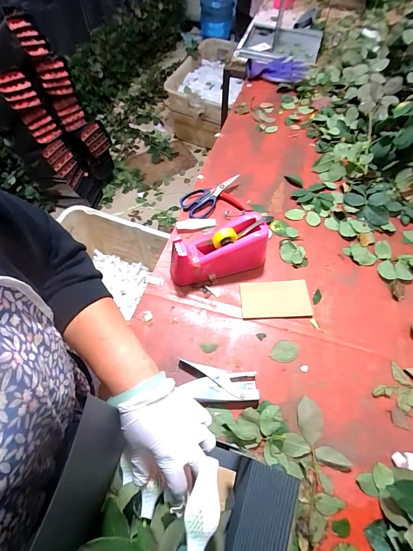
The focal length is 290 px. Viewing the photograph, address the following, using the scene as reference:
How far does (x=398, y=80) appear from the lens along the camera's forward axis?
0.78 meters

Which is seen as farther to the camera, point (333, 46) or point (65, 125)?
point (65, 125)

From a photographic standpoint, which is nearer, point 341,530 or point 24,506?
point 24,506

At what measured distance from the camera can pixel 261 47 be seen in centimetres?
102.3

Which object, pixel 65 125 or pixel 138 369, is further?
pixel 65 125

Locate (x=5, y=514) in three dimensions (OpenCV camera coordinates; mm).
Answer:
(-168, 199, 242)

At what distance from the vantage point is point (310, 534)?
41.6 centimetres

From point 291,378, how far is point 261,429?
10.4 cm

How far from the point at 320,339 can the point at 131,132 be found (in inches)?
79.12

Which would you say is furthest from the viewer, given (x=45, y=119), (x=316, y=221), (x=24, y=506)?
(x=45, y=119)

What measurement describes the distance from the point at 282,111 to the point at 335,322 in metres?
0.70

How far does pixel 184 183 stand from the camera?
5.612 ft

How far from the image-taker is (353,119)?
814 mm

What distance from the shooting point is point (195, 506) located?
10.95 inches

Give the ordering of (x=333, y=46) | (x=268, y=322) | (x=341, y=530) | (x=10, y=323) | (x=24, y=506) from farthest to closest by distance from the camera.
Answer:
(x=333, y=46)
(x=268, y=322)
(x=341, y=530)
(x=24, y=506)
(x=10, y=323)

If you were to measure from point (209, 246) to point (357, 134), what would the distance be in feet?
1.85

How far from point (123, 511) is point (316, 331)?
16.63 inches

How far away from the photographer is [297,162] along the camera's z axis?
77.6 centimetres

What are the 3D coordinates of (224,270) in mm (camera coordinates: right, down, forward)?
(38, -10, 610)

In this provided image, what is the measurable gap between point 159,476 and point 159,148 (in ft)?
6.08

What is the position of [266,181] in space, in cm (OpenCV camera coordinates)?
(15.6, -24.3, 75.3)

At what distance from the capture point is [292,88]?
0.93m

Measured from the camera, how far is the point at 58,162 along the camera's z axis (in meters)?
1.42
